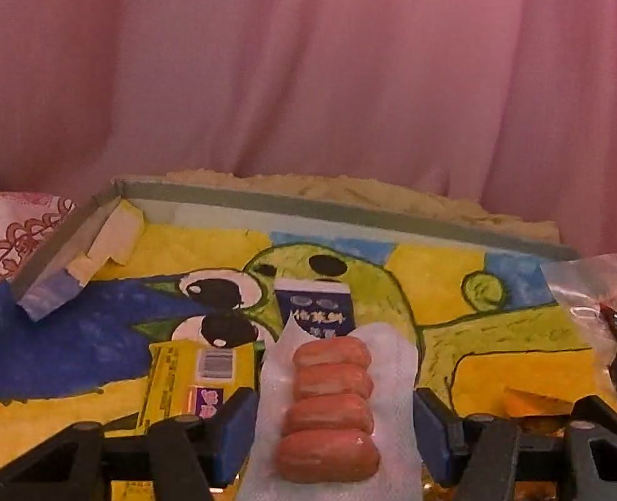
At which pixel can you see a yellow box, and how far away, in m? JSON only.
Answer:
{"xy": [190, 384], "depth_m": 0.192}

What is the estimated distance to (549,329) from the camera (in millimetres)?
275

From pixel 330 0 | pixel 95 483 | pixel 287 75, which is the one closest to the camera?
pixel 95 483

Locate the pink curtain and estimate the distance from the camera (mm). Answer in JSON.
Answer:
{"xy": [331, 41], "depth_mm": 384}

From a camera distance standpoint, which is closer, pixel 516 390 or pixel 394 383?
pixel 394 383

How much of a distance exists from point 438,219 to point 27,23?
387 millimetres

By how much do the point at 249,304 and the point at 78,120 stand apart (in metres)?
0.292

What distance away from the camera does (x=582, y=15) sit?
362 mm

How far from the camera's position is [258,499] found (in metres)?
0.131

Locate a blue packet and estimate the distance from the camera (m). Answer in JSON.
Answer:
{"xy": [312, 312], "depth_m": 0.253}

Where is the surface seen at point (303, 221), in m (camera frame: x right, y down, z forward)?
(-0.003, -0.020, 0.326)

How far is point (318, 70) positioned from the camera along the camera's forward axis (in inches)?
15.82

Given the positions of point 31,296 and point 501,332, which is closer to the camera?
point 31,296

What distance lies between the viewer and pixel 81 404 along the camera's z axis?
0.604 ft

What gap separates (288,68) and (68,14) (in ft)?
0.704

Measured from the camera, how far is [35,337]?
201mm

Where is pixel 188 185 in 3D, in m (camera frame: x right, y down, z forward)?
(-0.086, -0.047, 0.321)

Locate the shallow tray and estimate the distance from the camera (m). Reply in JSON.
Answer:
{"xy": [218, 206], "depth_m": 0.323}

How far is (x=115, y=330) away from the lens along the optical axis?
229 millimetres

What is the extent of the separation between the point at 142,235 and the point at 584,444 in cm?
29.3

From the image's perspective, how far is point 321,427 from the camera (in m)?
0.137
